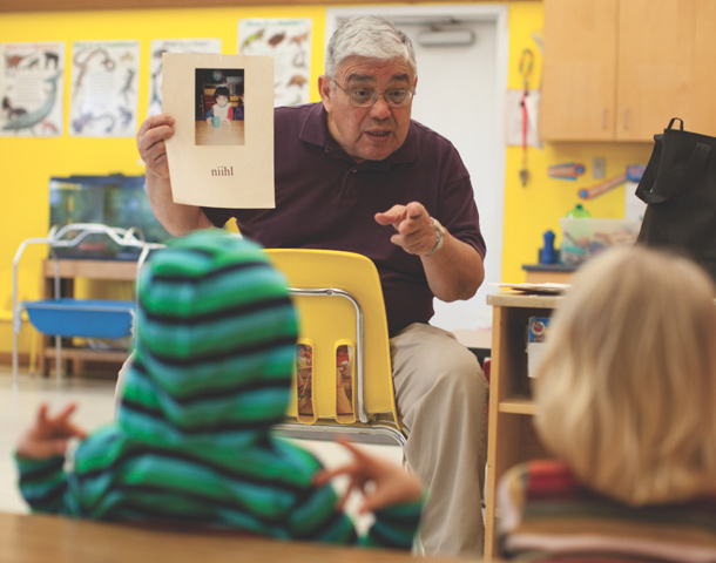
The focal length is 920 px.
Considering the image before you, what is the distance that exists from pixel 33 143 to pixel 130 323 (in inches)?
70.5

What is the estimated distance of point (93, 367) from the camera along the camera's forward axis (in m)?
5.83

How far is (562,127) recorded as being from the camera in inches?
191

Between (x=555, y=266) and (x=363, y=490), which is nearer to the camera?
(x=363, y=490)

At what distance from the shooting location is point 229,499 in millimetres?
754

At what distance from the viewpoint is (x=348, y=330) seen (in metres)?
1.86

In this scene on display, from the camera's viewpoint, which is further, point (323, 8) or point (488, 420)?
point (323, 8)

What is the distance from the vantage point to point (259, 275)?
0.73m

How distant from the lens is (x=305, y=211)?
217 centimetres

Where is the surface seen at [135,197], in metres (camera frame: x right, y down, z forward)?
(-1.36, -0.51, 5.61)

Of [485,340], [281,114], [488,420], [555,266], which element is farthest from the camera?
[555,266]

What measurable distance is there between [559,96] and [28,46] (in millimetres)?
3522

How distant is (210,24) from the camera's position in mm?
5719

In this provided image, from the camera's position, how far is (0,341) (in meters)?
6.10

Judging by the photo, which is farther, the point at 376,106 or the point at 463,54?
the point at 463,54

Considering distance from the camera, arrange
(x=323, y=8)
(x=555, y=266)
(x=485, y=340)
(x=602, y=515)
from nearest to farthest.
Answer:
(x=602, y=515)
(x=485, y=340)
(x=555, y=266)
(x=323, y=8)

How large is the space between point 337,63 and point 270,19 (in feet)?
12.1

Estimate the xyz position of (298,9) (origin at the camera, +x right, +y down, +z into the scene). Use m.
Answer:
(-0.36, -1.66, 5.60)

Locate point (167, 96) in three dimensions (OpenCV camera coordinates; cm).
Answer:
(-42, -41, 201)

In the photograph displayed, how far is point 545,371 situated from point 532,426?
5.14 ft

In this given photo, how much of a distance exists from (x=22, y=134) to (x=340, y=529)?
5.84m

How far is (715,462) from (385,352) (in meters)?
1.15

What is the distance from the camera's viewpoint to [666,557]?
2.41ft
